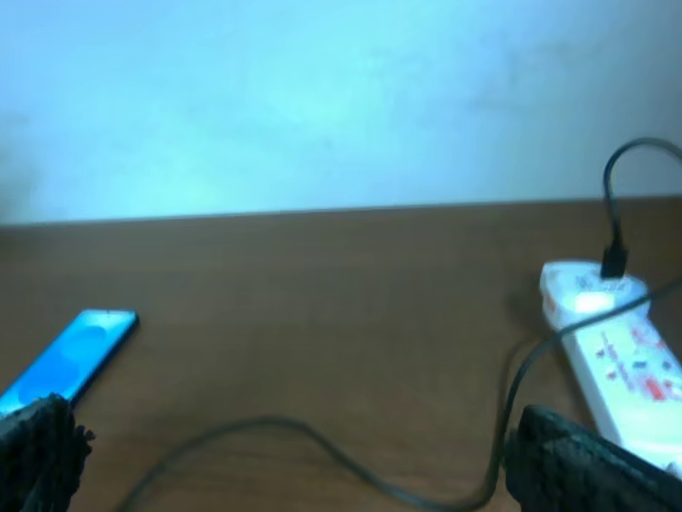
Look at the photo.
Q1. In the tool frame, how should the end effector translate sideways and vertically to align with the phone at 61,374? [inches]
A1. 8.8 left; 8.3 down

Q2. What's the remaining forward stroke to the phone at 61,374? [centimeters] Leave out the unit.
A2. 27.1

